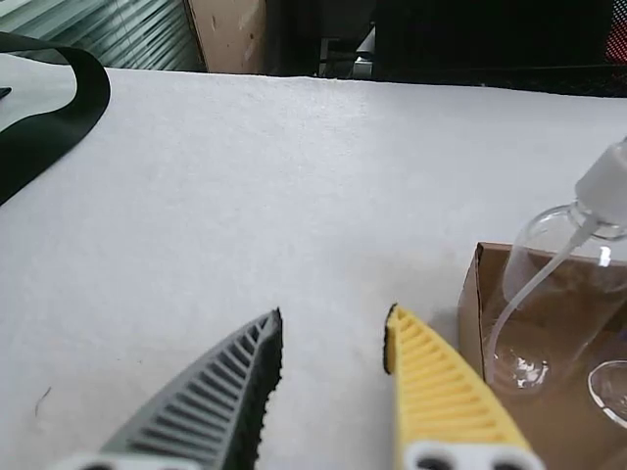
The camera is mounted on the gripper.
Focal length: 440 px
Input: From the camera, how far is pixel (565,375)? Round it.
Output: Depth: 9 inches.
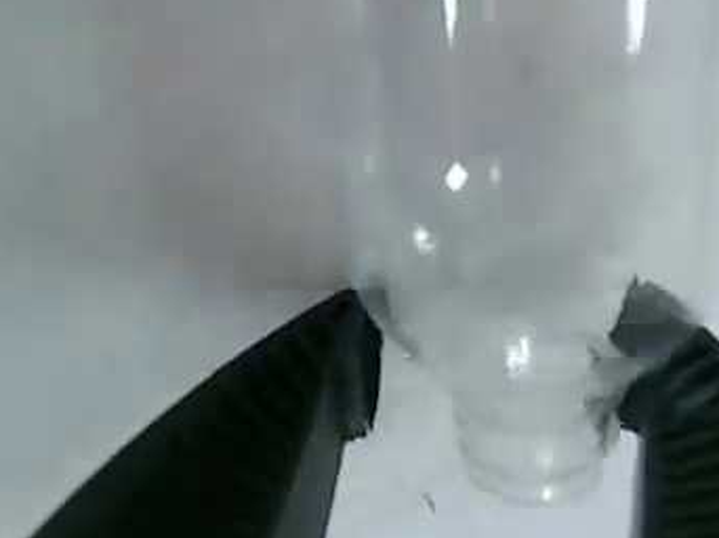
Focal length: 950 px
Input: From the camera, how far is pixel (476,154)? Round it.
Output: Depth: 6 inches.
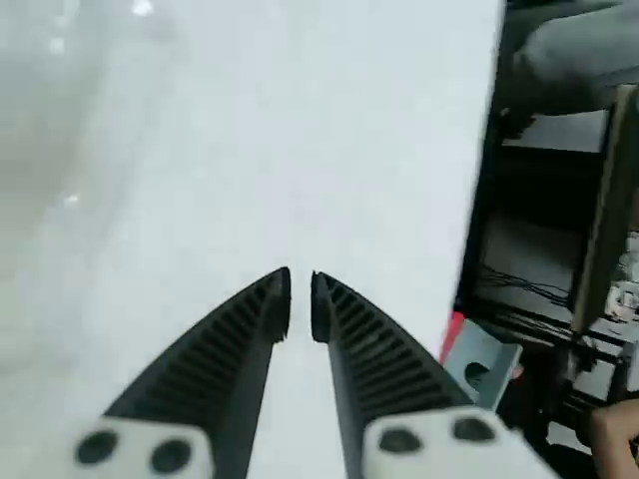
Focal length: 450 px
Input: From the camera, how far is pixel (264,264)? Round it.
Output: Depth: 10 inches.
